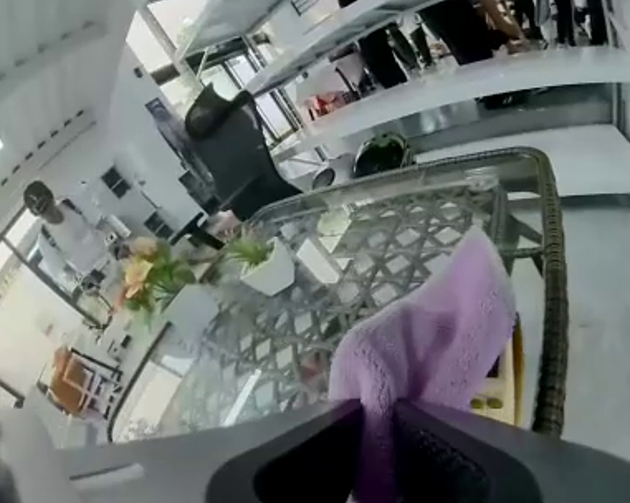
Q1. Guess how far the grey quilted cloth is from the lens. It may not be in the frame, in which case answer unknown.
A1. unknown

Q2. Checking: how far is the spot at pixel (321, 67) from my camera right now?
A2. 227.2 cm

